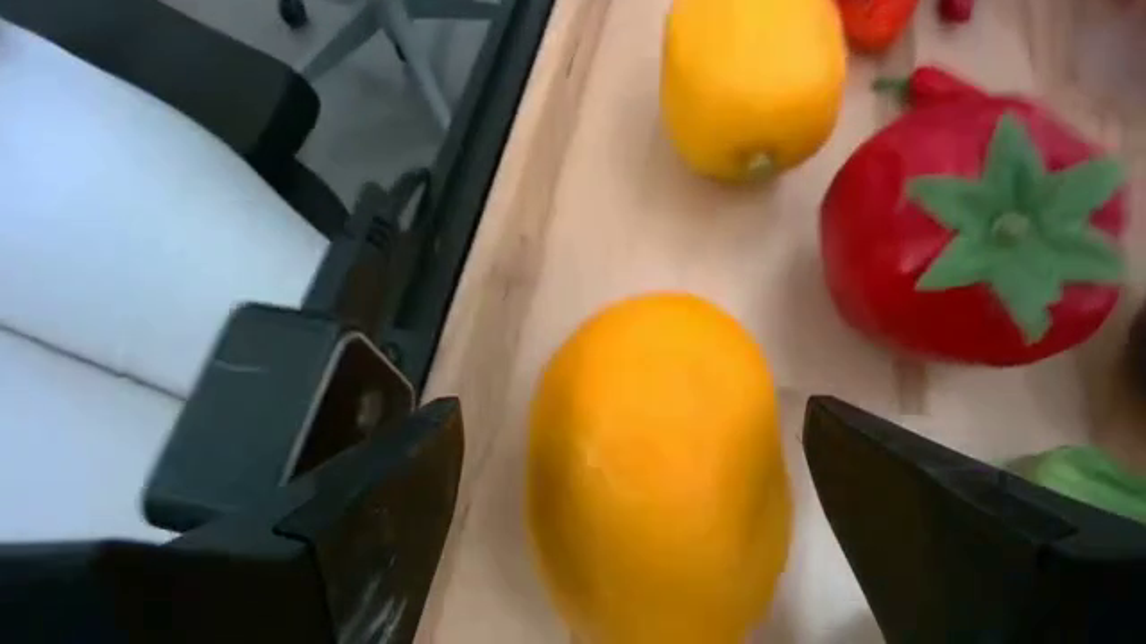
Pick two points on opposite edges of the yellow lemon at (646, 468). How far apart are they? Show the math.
Real size: about 5.2 cm
Edges: (527, 468), (783, 468)
Size in the image = 783 - 527 = 256 px
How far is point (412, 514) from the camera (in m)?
0.082
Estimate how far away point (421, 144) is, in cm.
118.8
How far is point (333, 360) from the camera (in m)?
0.112
